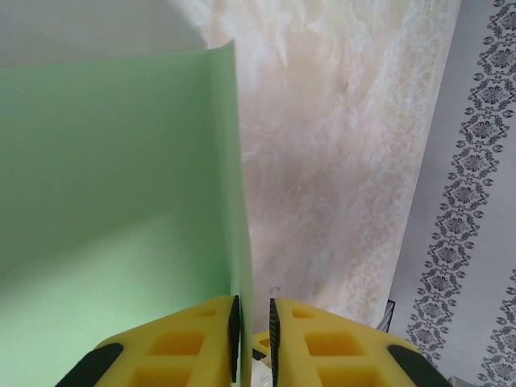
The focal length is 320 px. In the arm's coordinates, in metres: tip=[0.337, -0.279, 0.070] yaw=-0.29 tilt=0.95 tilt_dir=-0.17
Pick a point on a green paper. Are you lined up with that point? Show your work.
Green paper: pixel (124, 233)
Going straight down, the gripper lands at: (149, 258)
Offset right in the picture ≈ -0.008 m
Offset up in the picture ≈ 0.014 m
Picture right, in the arm's axes = (cos(yaw), sin(yaw)) = (cos(-0.29), sin(-0.29)) = (0.958, -0.286)
Picture up, in the arm's axes = (-sin(yaw), cos(yaw)) = (0.286, 0.958)
Move = offset right × picture right + offset up × picture up = -0.008 × (0.958, -0.286) + 0.014 × (0.286, 0.958) = (-0.004, 0.016) m
Target = tip + move = (0.337, -0.279) + (-0.004, 0.016) = (0.333, -0.263) m
Length of the move = √((-0.004)² + 0.016²) = 0.016 m
Lined up (within 0.02 m)? 0.016 < 0.02, so yes
